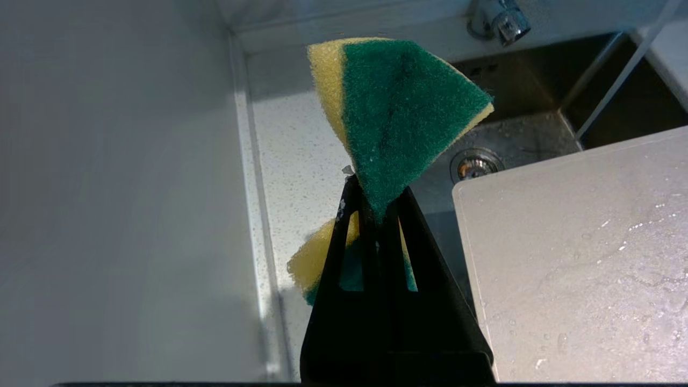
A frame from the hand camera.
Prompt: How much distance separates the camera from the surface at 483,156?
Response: 76.4 cm

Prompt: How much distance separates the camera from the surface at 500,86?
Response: 67.9 cm

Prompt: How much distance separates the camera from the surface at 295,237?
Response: 47.1 cm

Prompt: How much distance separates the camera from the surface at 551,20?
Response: 62.8 cm

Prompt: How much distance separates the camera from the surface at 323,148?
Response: 52.9 cm

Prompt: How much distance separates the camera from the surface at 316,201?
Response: 49.2 cm

